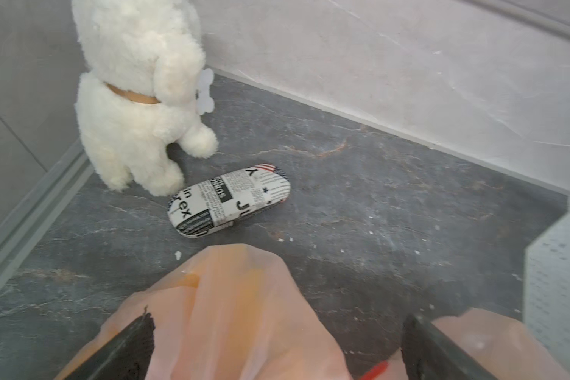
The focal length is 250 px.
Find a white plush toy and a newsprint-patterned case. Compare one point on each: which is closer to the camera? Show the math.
White plush toy: pixel (139, 88), depth ~ 23.7 cm
Newsprint-patterned case: pixel (229, 203), depth ~ 31.0 cm
Compare the depths: 23.7 < 31.0
Closer to the camera: white plush toy
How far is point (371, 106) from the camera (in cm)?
50.1
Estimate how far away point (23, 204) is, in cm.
32.8
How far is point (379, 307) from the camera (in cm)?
32.2
